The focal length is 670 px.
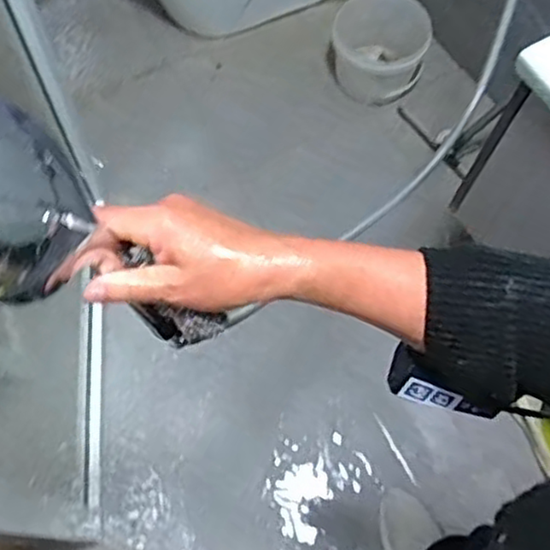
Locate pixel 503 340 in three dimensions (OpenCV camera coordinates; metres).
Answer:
(0.132, 0.034, 0.422)

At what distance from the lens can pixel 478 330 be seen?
0.424 meters

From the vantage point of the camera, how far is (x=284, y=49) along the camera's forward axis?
5.851ft

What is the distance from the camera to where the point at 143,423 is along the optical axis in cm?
140.6

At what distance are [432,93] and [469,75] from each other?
0.120 meters

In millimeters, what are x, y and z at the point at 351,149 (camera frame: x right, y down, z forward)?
(189, -318, 1669)

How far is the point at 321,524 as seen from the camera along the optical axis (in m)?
1.354

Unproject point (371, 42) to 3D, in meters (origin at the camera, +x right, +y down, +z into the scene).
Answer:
(0.257, -0.614, 1.718)

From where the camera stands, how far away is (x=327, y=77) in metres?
1.743

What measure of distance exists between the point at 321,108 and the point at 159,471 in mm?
933

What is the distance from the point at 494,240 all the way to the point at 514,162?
199 millimetres

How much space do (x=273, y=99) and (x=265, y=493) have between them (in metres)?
0.938

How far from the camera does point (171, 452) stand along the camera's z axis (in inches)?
54.94

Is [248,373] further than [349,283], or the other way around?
[248,373]

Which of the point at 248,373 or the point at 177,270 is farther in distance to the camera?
the point at 248,373

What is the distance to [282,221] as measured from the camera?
1661mm

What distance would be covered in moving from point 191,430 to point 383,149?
31.10 inches

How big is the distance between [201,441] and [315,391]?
0.249 metres

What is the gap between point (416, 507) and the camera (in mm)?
1357

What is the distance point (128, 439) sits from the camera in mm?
1393
